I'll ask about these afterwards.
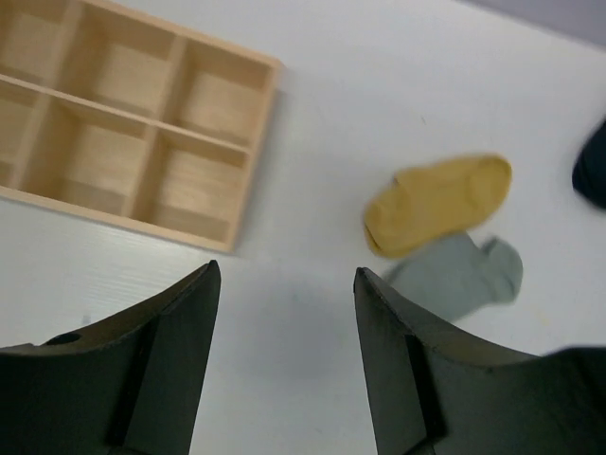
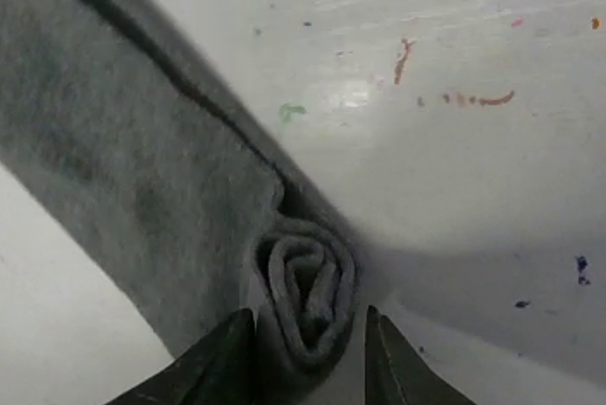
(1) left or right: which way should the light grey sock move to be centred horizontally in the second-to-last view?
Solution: Left.
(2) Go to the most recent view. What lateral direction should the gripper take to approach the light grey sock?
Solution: Left.
